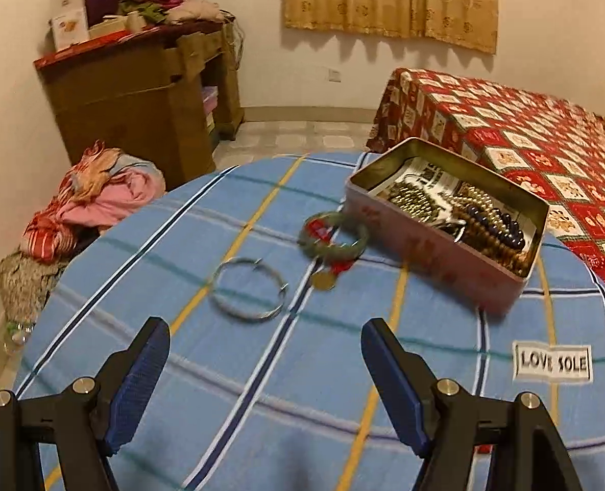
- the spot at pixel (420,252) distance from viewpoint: 27.3 cm.
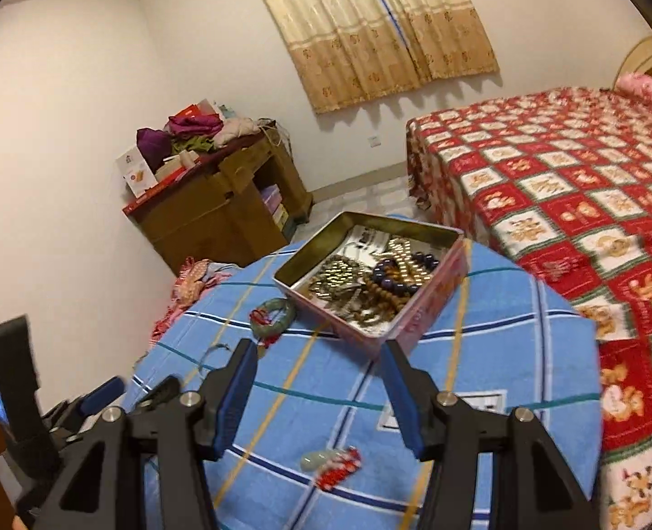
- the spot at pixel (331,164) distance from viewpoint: 218.4 cm.
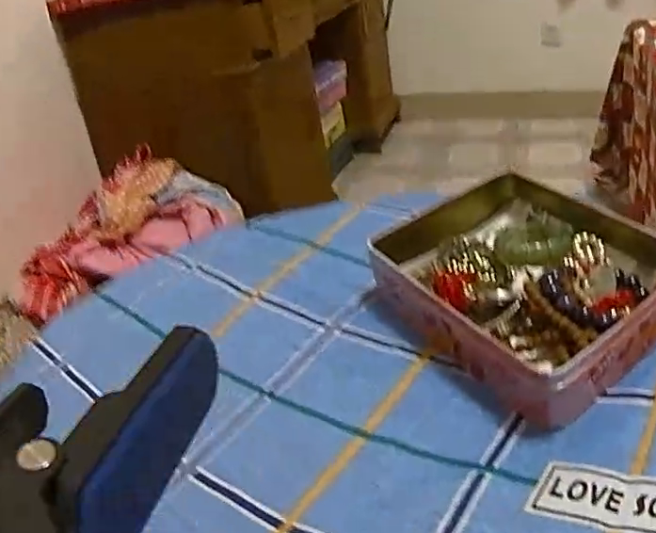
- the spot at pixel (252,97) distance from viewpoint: 127.8 cm.
